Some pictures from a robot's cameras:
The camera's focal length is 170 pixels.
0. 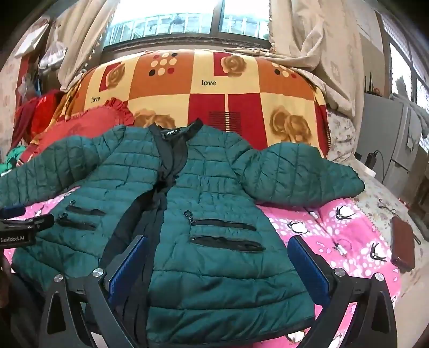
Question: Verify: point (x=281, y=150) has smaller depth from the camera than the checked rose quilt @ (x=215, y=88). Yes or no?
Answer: yes

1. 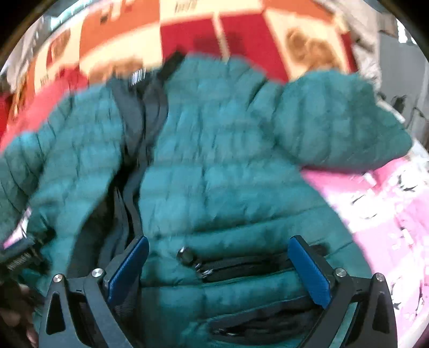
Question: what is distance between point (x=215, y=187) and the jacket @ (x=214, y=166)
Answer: approximately 3.8 centimetres

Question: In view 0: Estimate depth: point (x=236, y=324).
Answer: approximately 13.6 centimetres

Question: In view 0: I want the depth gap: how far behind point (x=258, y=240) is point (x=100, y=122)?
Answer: approximately 20.5 centimetres

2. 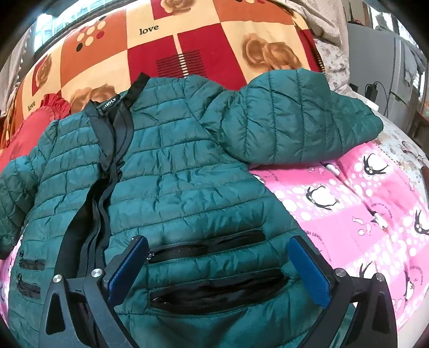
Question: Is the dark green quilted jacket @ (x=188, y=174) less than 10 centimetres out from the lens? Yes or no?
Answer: no

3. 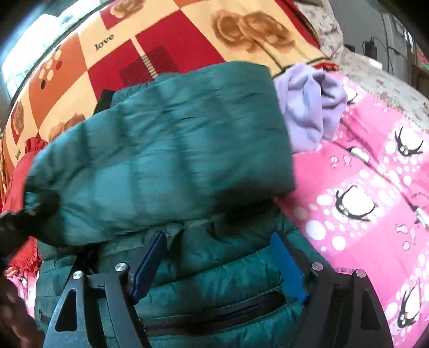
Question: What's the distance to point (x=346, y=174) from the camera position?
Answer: approximately 16.3 centimetres

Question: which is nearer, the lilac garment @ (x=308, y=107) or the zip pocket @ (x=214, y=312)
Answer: the zip pocket

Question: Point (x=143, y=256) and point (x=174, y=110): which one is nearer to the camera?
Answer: point (x=143, y=256)

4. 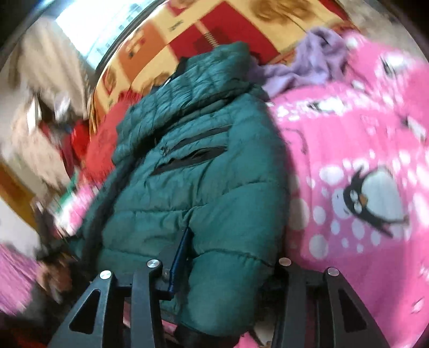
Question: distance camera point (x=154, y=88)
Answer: approximately 44.0 centimetres

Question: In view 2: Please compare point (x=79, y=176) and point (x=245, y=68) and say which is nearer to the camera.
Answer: point (x=79, y=176)

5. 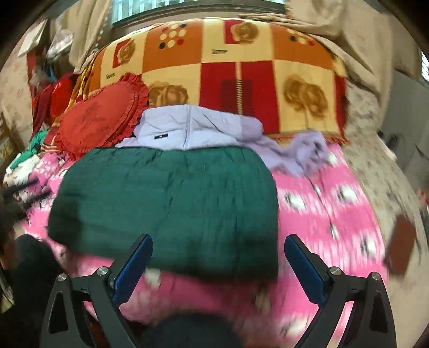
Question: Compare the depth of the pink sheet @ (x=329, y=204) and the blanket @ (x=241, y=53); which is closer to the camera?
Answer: the pink sheet

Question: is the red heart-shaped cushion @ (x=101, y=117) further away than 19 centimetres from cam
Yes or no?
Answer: yes

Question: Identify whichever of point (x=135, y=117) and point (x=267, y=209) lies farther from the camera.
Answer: point (x=135, y=117)

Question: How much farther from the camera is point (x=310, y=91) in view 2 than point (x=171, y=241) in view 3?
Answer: 6.7 centimetres

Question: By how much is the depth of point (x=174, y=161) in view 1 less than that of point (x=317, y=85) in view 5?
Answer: 24.2 centimetres

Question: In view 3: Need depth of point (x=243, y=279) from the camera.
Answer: approximately 10.0 centimetres

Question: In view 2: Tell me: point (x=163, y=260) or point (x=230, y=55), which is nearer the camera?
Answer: point (x=163, y=260)

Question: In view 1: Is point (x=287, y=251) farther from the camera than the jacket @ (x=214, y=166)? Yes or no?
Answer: no

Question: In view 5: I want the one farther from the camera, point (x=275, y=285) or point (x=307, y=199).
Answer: point (x=307, y=199)

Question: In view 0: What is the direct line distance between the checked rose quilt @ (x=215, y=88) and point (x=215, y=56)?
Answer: approximately 17.7 centimetres

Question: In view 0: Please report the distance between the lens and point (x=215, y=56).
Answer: approximately 52.4 centimetres

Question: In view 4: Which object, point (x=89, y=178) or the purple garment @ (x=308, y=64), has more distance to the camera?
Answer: point (x=89, y=178)

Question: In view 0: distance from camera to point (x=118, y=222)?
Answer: approximately 22.4 centimetres

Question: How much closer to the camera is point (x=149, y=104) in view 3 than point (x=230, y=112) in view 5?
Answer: 40.6 centimetres

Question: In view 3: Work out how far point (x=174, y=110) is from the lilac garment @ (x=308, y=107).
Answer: approximately 21.5 centimetres

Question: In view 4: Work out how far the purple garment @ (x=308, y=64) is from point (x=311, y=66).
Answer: approximately 1.2 centimetres

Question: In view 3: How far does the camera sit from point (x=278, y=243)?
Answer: approximately 9.6 centimetres

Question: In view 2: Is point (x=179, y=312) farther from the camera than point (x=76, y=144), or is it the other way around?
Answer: point (x=76, y=144)

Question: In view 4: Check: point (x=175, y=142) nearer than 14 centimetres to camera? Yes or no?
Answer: no

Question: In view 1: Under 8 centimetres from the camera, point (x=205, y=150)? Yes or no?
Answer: no

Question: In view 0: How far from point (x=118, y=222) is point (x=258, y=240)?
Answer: approximately 22.1 centimetres

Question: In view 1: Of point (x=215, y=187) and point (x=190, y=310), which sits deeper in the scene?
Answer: point (x=215, y=187)

